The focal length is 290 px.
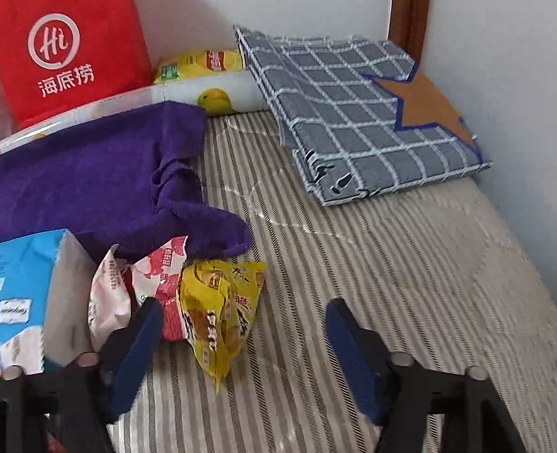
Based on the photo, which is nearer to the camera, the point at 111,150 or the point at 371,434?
the point at 371,434

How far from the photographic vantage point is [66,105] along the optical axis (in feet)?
0.98

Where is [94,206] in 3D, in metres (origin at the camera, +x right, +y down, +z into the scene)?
(-0.170, -0.020, 0.225)

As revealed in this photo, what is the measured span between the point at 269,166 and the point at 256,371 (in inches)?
7.62

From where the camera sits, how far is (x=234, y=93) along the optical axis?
0.33 m

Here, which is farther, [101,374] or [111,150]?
[111,150]

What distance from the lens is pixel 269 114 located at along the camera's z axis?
1.160 ft

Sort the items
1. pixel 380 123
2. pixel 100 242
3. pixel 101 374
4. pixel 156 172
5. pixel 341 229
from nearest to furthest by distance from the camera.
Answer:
pixel 101 374, pixel 100 242, pixel 156 172, pixel 341 229, pixel 380 123

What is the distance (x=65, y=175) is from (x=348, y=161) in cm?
30.5

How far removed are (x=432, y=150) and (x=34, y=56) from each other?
0.51 m

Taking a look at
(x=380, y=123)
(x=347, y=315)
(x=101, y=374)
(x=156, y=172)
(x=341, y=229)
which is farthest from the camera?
(x=380, y=123)

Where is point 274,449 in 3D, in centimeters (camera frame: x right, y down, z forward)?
(0.2, 11.9, 11.8)

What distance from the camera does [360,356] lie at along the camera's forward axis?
3.07 inches

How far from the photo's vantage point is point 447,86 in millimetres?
401

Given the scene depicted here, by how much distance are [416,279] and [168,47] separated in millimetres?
477

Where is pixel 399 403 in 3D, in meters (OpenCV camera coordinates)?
(0.032, 0.043, 0.057)

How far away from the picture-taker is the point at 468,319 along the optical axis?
0.17m

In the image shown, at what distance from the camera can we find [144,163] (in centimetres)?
26.4

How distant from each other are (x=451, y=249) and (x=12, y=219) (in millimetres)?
441

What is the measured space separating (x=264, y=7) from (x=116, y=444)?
56.3 cm

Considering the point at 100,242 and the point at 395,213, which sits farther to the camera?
the point at 395,213

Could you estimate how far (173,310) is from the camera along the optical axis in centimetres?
13.9

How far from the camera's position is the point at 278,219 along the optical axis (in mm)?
230
